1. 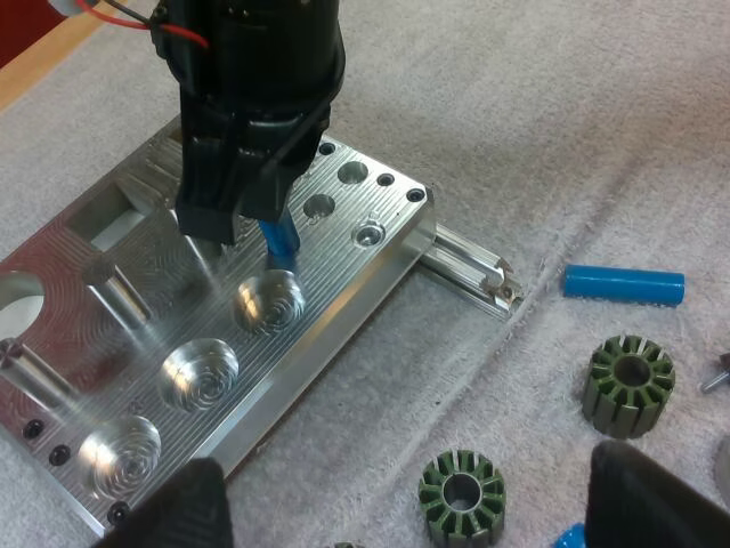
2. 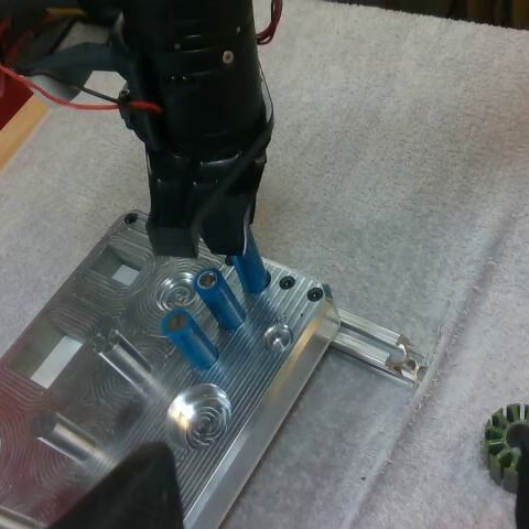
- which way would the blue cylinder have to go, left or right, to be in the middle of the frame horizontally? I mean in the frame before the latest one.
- Left
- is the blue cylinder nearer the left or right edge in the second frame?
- Left
